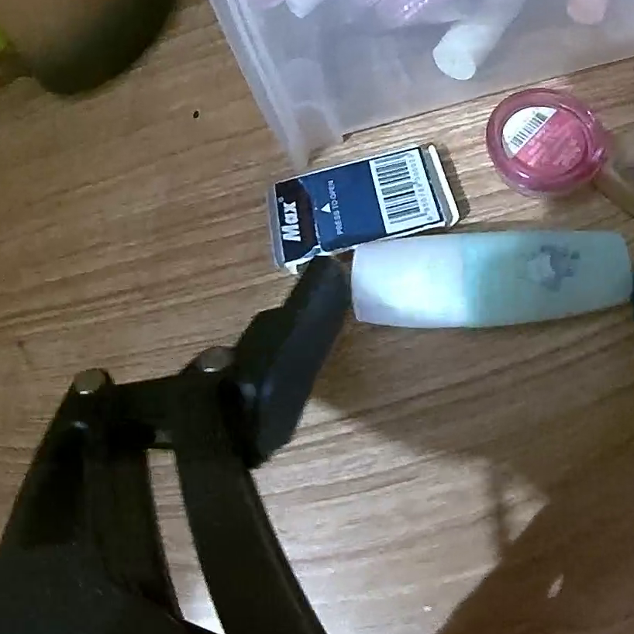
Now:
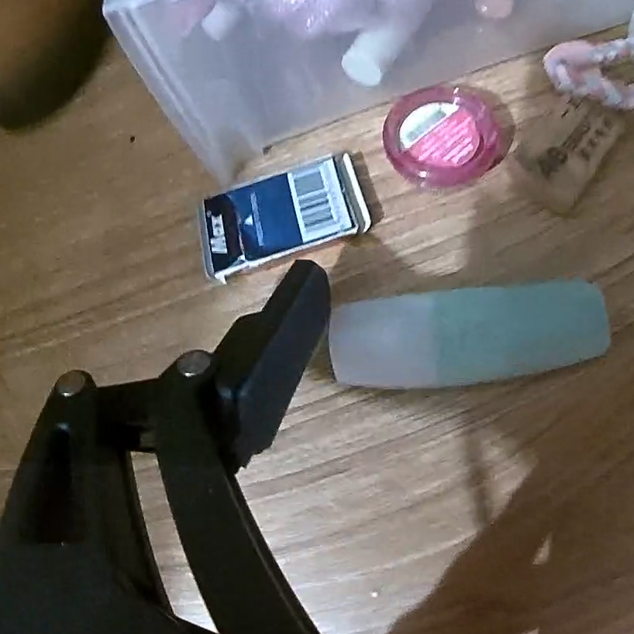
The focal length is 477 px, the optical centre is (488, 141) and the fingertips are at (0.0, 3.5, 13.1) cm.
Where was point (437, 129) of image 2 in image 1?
[542, 132]
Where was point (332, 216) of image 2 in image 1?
[419, 208]
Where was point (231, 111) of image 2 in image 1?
[312, 93]
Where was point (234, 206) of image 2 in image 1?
[309, 192]
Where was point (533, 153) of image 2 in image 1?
[629, 160]
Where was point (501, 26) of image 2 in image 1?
[593, 31]
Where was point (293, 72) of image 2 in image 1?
[381, 59]
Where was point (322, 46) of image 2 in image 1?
[414, 35]
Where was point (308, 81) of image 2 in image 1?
[396, 70]
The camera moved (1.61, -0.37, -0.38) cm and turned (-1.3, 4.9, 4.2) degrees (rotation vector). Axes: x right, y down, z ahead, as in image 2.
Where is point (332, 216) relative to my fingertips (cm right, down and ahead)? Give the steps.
Match in image 1: (419, 208)
Lens distortion: too large to triangulate
Estimated depth ≈ 13.1 cm
Right of the camera ≈ -4.5 cm
Down from the camera ≈ 2.2 cm
From the fingertips = (right, down, depth) − fingertips = (-4.5, 2.2, 13.1) − (0.0, 3.5, 13.1) = (-4.5, -1.3, 0.0) cm
Between the fingers? maybe
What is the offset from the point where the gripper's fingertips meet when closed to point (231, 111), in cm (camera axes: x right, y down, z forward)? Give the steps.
Match in image 1: (312, 93)
Lens distortion: too large to triangulate
Estimated depth ≈ 12.4 cm
Right of the camera ≈ -7.5 cm
Down from the camera ≈ -0.9 cm
From the fingertips = (right, down, depth) − fingertips = (-7.5, -0.9, 12.4) − (0.0, 3.5, 13.1) = (-7.5, -4.4, -0.7) cm
Between the fingers? no
